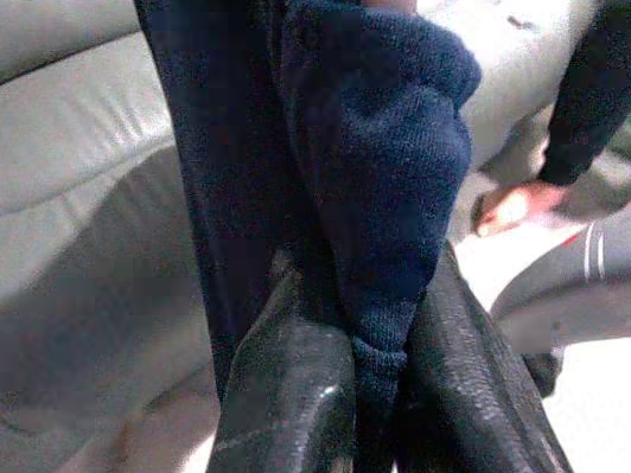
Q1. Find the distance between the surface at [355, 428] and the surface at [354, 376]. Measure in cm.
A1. ~1.1cm.

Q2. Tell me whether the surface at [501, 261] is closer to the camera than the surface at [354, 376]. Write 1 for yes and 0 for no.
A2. 0

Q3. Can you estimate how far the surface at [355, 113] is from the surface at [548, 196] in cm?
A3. ~101.0cm.

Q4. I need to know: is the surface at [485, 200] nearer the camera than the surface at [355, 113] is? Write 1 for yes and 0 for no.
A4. 0

